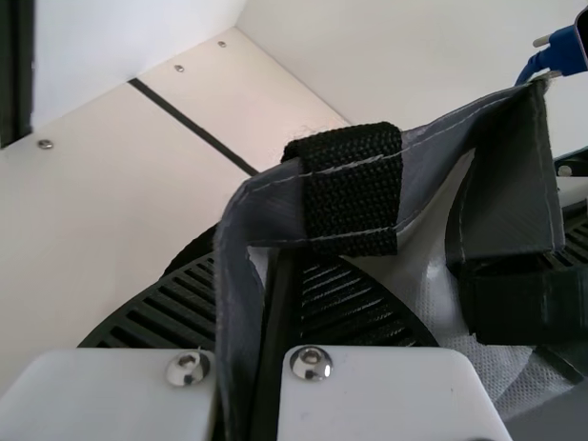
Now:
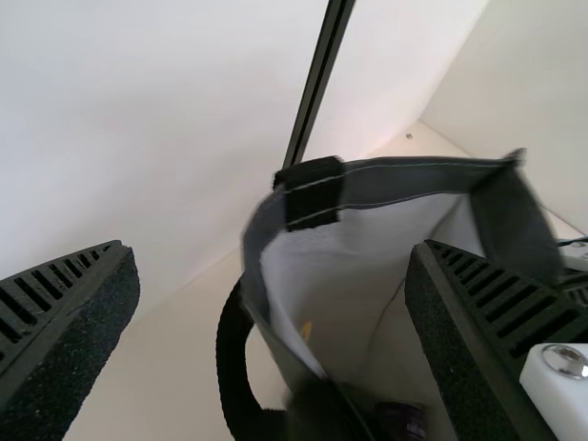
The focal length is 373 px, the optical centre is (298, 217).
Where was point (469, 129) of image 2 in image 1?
[291, 44]
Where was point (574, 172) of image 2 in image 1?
[386, 98]
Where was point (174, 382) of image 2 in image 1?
out of view
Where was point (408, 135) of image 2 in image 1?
[220, 43]
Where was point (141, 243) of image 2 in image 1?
out of view
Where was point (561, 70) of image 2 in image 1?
out of view
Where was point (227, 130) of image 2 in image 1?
out of view
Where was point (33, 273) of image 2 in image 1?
on the gripper
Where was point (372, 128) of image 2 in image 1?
[168, 22]
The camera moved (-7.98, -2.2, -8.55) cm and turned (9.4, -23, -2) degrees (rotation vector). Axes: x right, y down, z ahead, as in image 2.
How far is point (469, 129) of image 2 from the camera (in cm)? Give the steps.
In image 1: (291, 44)
Lens distortion: small
Corrected for the turn = (291, 44) rotated by (-9.4, 23, 2) degrees = (449, 107)
Shift in y = 107 - 129 = -22 px
Pixels from centre = 107 - 217 = -110 px
Depth = (focal length * move down - pixels from centre * move ahead) / shift = (373 * (-2.2) - (-110) * (-8.55)) / (-22) = (-820.6 - 940.5) / (-22) = -1761.1 / (-22) = 80.0 cm
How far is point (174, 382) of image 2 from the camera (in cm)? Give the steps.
In image 1: out of view, so can't triangulate
Estimated depth: about 40.5 cm
